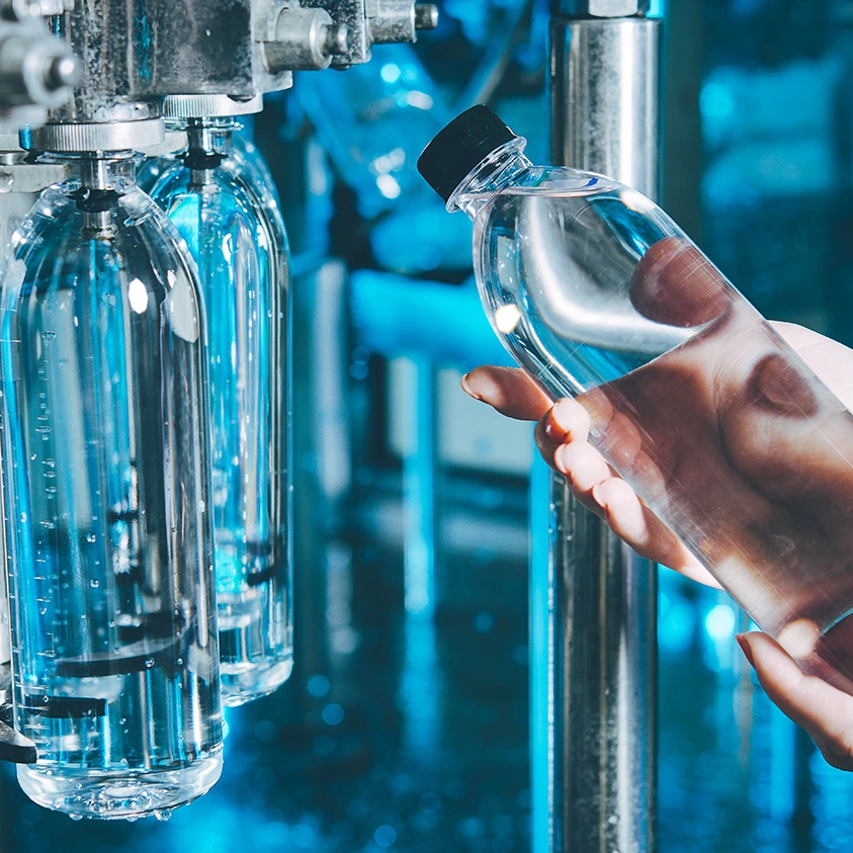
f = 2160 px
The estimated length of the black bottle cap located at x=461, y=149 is 3 cm.
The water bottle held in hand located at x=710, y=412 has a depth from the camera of 71 cm.
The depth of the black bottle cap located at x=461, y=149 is 65 cm.
